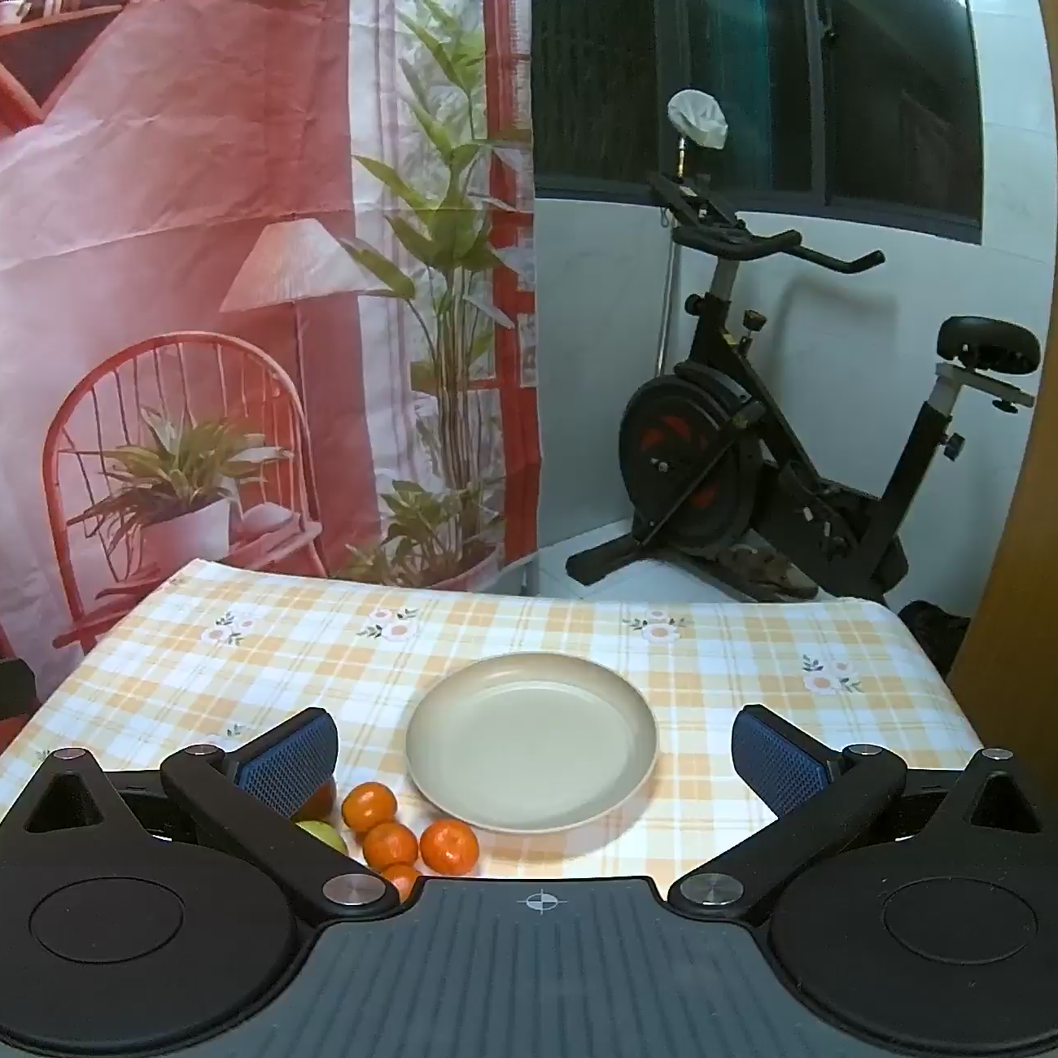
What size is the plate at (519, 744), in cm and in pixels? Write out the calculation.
Actual size ≈ 19.4 cm
Edge pixels: (406, 743), (657, 743)
Apparent size = 657 - 406 = 251 px
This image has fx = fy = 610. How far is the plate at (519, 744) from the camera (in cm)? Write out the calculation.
Depth = focal length · actual size / apparent size = 610 · 19.4 / 251 = 47.1 cm
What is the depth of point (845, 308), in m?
1.257
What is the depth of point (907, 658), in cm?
54.6
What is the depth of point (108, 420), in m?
0.621
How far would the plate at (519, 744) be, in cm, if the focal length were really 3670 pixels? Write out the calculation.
Depth = focal length · actual size / apparent size = 3670 · 19.4 / 251 = 283.7 cm
